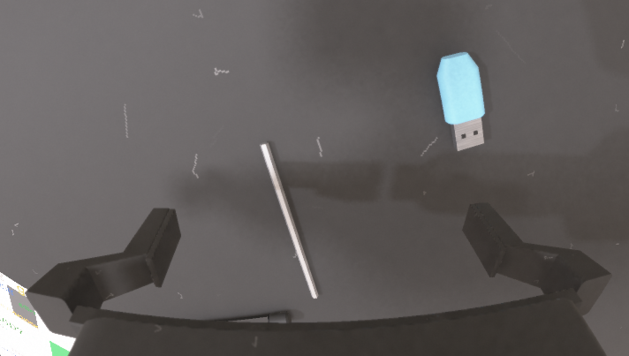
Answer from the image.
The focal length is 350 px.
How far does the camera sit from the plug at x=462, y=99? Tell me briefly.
11.8cm.
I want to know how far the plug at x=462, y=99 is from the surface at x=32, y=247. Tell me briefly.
Close to 24.2cm.
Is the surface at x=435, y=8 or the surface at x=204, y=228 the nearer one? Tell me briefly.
Going with the surface at x=435, y=8.
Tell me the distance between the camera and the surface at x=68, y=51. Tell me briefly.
11.4cm.
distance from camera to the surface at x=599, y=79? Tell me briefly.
That's 12.0cm.
